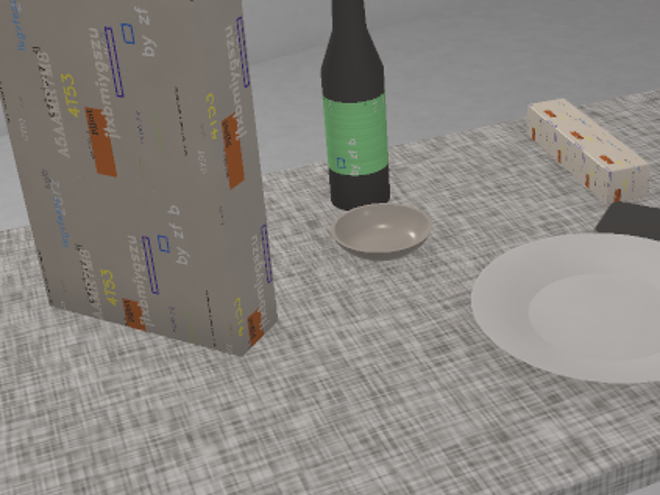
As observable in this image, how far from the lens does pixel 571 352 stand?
79.2 cm

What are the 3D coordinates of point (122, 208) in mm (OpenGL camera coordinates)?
(-158, 30, -813)

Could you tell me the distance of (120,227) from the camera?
824mm

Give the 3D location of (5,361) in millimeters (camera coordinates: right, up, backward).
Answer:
(-255, -89, -850)

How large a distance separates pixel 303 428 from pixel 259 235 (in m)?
0.158

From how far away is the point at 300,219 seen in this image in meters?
1.020

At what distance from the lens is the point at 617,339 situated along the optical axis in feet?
2.628

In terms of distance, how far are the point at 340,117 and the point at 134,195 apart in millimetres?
251

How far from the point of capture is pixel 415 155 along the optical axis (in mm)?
1128

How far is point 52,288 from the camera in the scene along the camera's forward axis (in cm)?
90.2

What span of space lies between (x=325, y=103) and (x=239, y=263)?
0.815 ft

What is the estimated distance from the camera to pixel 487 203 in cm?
102.0

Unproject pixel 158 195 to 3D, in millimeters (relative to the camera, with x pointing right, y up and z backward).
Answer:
(-127, 39, -787)

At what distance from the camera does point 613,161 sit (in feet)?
3.276

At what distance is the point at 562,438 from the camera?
715 mm
